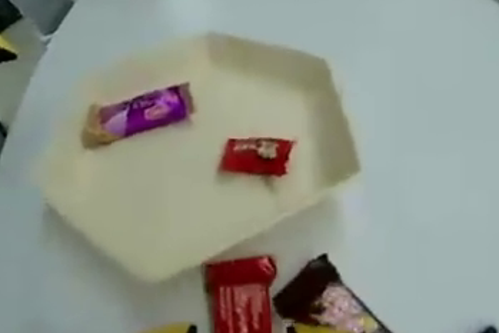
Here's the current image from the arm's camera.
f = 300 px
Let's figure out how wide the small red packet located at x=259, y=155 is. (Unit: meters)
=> 0.022 meters wide.
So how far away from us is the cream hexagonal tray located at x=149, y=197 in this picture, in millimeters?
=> It's 181 millimeters away.
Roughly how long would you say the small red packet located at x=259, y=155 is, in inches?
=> Probably 1.5 inches.
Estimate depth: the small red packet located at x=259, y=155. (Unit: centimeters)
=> Looks like 17.7 centimeters.
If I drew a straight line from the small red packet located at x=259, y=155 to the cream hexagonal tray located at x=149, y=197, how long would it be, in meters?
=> About 0.073 meters.
